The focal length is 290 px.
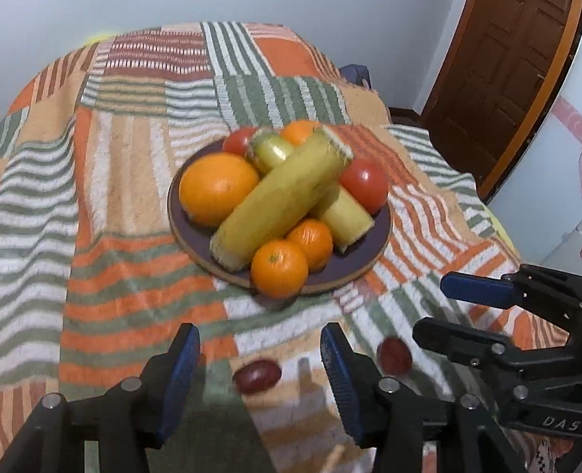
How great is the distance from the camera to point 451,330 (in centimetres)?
12.1

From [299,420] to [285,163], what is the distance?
0.152 meters

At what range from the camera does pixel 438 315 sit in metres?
0.196

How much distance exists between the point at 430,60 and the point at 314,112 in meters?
1.978

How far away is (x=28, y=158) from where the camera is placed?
21.1 cm

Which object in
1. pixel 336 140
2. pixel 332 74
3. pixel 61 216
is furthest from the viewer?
pixel 332 74

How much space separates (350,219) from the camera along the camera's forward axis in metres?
0.204

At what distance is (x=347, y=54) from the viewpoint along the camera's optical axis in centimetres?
140.7

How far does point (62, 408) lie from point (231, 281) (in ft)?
0.459

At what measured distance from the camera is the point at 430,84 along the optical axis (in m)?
1.781

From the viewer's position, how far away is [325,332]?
0.112 meters

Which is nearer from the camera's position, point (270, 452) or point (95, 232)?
point (270, 452)

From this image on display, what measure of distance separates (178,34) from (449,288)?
59.7 centimetres

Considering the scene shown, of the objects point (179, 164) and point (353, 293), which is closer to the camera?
point (353, 293)

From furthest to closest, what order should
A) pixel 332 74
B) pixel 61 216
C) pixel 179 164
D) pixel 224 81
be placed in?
pixel 332 74 → pixel 224 81 → pixel 179 164 → pixel 61 216

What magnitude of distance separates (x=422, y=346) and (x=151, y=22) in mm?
1338

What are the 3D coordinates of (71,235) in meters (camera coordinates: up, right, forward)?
(0.005, -0.185, 0.190)

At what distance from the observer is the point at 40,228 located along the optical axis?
0.608 feet

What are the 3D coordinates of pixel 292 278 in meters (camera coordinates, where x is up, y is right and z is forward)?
(-0.024, 0.001, 0.165)

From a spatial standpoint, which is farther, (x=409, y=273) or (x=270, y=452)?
(x=409, y=273)

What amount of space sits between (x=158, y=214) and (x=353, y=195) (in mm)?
160

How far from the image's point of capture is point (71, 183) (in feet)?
0.718

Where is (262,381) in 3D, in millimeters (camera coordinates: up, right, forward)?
(-77, -14, 138)
